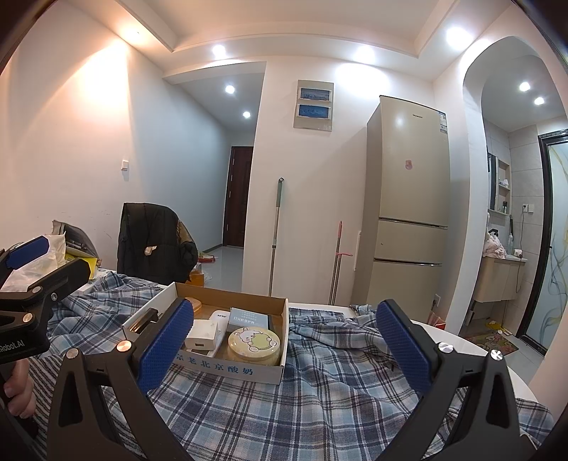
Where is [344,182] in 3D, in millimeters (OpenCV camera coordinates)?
(495, -435, 1676)

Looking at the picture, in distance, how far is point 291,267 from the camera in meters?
1.788

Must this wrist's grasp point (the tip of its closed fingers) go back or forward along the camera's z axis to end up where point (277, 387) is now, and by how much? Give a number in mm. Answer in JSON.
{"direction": "forward", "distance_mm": 105}

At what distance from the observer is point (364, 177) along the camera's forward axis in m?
1.648

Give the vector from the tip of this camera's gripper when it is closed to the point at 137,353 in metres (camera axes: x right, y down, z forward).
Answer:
(-0.056, 0.007, -0.070)

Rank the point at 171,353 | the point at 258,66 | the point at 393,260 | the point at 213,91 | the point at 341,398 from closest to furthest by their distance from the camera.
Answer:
1. the point at 171,353
2. the point at 341,398
3. the point at 393,260
4. the point at 258,66
5. the point at 213,91

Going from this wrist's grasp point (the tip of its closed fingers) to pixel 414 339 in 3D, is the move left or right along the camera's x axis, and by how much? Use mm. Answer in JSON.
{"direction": "right", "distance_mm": 52}

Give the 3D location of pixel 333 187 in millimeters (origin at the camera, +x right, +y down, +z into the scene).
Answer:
(402, -396, 1692)

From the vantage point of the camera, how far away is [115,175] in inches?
60.45

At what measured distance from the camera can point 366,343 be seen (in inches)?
12.06

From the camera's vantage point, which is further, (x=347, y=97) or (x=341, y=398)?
(x=347, y=97)

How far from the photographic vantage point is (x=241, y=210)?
448.4cm

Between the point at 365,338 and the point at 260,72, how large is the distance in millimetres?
2501

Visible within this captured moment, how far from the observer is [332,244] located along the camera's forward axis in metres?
1.731

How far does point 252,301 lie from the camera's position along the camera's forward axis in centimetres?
40.8

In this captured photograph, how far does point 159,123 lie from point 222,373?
105.84 inches

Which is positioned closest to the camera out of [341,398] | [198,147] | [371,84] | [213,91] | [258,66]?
[341,398]

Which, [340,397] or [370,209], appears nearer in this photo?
[340,397]

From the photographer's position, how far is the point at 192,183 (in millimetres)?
3103

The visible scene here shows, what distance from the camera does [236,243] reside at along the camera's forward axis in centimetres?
457.7

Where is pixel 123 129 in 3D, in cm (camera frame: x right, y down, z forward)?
(-152.4, -102.8, 148.1)

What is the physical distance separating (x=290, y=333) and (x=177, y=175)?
287.9 cm

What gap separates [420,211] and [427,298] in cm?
59.5

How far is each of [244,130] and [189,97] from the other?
6.017 ft

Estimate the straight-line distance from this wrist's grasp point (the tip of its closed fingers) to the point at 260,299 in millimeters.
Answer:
294

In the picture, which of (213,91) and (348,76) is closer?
(348,76)

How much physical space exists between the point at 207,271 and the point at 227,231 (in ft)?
5.977
